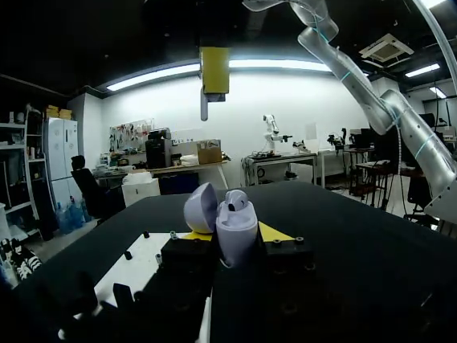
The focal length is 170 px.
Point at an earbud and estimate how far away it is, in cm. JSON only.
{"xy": [236, 198], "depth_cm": 10.9}
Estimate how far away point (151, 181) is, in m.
2.021
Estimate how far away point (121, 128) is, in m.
2.912
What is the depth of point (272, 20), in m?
2.135
